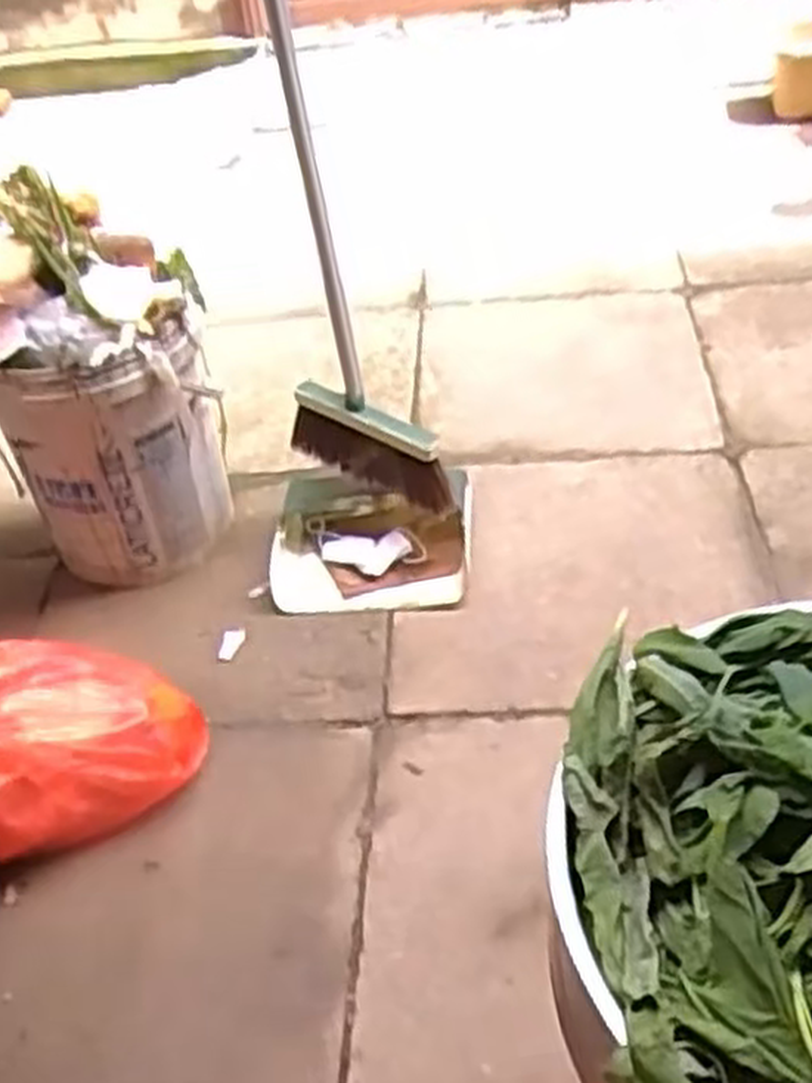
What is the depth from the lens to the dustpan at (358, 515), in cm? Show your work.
Edge pixels: (272, 540), (474, 540)
Real size parallel to the image plane ≈ 28.1 cm
Size in the image = 474 - 272 = 202 px
Focal length ≈ 1060 px
Distance = focal length · real size / size in the image = 1060 · 28.1 / 202 = 147.5 cm
